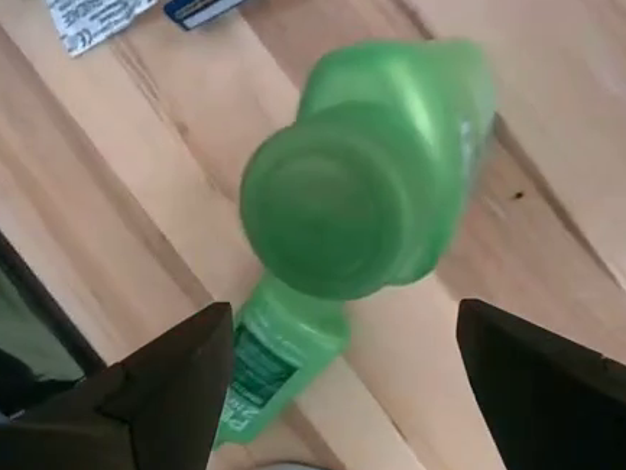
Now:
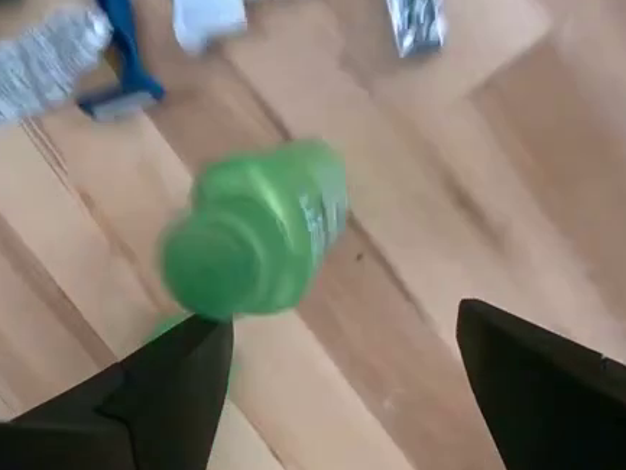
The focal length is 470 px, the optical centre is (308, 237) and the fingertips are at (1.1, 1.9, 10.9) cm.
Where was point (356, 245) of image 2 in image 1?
[515, 179]
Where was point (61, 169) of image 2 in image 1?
[153, 95]
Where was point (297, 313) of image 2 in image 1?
[435, 272]
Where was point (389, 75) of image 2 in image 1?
out of view
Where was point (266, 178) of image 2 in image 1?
[410, 76]
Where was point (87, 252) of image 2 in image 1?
[183, 187]
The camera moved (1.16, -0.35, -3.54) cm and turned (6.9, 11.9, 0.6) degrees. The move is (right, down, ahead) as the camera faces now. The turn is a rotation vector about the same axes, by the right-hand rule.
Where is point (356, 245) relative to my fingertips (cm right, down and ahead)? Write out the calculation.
In image 1: (515, 179)
Lens distortion: small
Without the rotation = (515, 179) rotated by (-6.9, -11.9, -0.6) degrees = (405, 236)
Shift in x = 405 - 356 = 49 px
Pixels from centre = 405 - 308 = 97 px
Depth = (focal length · move right - pixels from centre · move ahead) / shift = (470 · 1.16 - 97 · (-3.54)) / 49 = (545.2 - (-343.38)) / 49 = 888.58 / 49 = 18.1 cm
Right of the camera = (x - centre x) · depth / focal length = (356 - 308) · 18.1 / 470 = 1.8 cm
Down from the camera = (y - centre y) · depth / focal length = (245 - 237) · 18.1 / 470 = 0.3 cm
From the fingertips = (right, down, depth) - fingertips = (1.8, 0.3, 18.1) - (1.1, 1.9, 10.9) = (0.7, -1.6, 7.2) cm
Between the fingers? no
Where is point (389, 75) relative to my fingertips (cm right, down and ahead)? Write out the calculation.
In image 1: out of view, so can't triangulate
Estimated depth ≈ 16.1 cm
Right of the camera = (x - centre x) · depth / focal length = (389 - 308) · 16.1 / 470 = 2.8 cm
Down from the camera = (y - centre y) · depth / focal length = (75 - 237) · 16.1 / 470 = -5.5 cm
From the fingertips = (right, down, depth) - fingertips = (2.8, -5.5, 16.1) - (1.1, 1.9, 10.9) = (1.7, -7.4, 5.2) cm
Between the fingers? no
